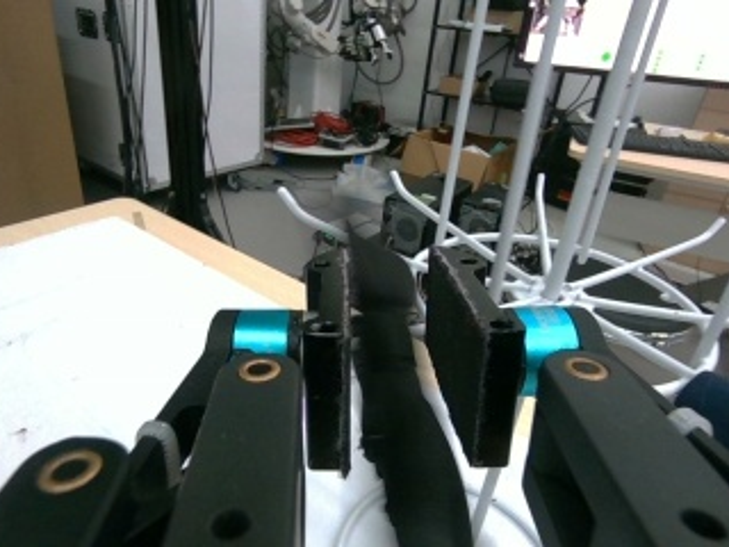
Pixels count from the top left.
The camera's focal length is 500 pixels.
[request] Give me the depth of the spot at pixel (424, 51). Report lengths in cm. Tell me briefly.
[reply] Estimated at 310.4 centimetres.
[request] Depth-wise, which is further back, the spot at pixel (641, 33) or the spot at pixel (158, 258)? Tell me briefly.
[reply] Probably the spot at pixel (158, 258).
[request] How far apart, point to point, are the spot at pixel (158, 258) and the spot at pixel (641, 33) in cm? Tell me briefly.
[reply] Roughly 54.1 centimetres.
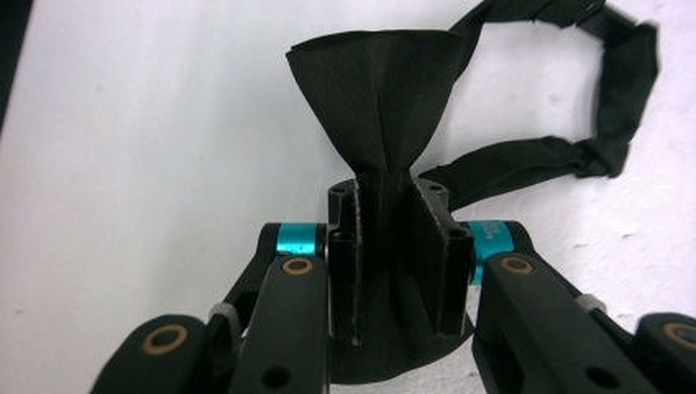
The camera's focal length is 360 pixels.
[request] Give me the depth of the spot at pixel (562, 178). Report lengths in cm. Tell me briefly.
[reply] Estimated at 13.0 centimetres.
[request] How far apart, point to point, are the spot at pixel (112, 312) and the spot at pixel (51, 99) in cm? Tell me briefly.
[reply] Roughly 7.5 centimetres.
